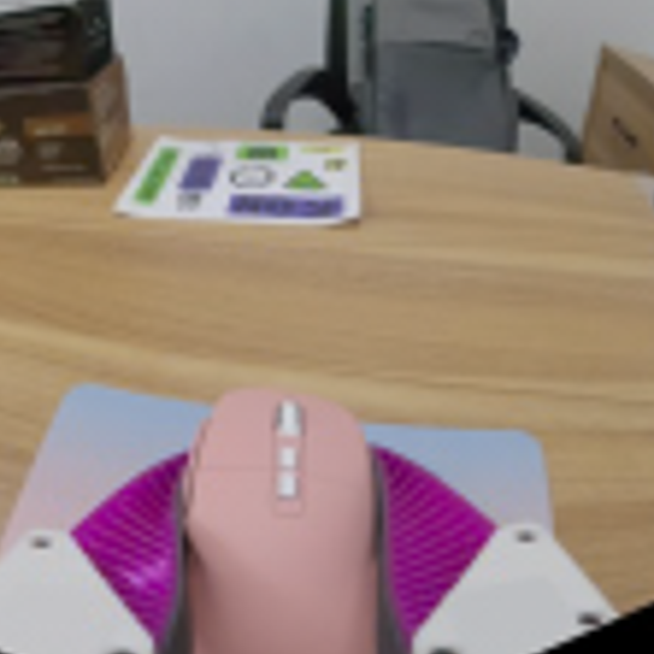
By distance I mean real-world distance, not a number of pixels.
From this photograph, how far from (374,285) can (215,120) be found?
1.48 m

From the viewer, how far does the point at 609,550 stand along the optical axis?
0.711ft

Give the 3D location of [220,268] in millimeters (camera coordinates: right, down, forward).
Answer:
(-74, -40, 353)

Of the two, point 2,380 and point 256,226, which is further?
point 256,226

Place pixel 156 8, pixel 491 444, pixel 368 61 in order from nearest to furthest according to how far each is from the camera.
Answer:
pixel 491 444
pixel 368 61
pixel 156 8

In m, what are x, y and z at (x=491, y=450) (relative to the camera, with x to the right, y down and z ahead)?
(0.088, 0.067, 0.259)

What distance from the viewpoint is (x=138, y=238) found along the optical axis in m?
0.37

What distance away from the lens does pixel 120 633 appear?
0.227 feet

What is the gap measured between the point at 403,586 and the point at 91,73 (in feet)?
1.42

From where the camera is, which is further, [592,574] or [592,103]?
[592,103]

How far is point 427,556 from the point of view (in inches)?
3.88

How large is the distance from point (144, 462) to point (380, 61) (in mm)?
925

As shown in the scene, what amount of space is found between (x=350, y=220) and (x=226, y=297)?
0.412ft

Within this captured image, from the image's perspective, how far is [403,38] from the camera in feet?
3.01

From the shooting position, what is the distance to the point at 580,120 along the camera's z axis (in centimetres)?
151.1

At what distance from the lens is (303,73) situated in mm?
996

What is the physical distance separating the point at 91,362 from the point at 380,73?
864mm

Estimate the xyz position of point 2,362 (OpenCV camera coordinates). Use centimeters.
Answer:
(-19.9, 2.9, 27.6)

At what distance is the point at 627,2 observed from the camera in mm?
1198

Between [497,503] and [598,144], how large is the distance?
1201mm

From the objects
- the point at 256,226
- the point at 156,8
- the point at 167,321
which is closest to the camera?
the point at 167,321

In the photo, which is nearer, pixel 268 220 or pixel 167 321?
pixel 167 321

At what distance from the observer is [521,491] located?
242 mm
